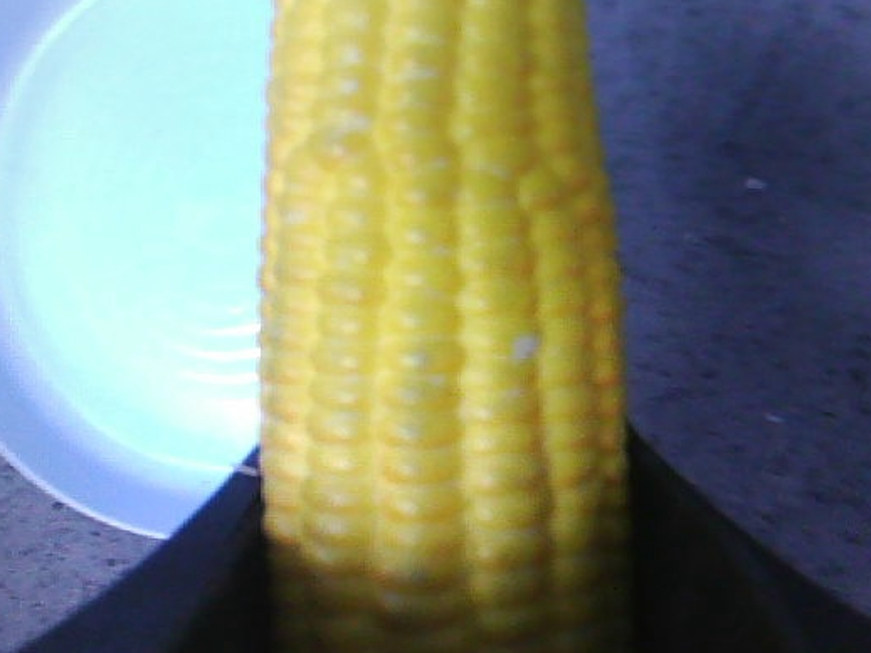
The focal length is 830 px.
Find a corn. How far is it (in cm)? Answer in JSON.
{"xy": [439, 308], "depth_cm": 8.4}
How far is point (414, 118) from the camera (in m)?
0.086
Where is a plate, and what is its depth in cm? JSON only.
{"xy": [86, 241], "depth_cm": 25.5}
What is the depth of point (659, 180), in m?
0.222
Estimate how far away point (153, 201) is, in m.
0.250
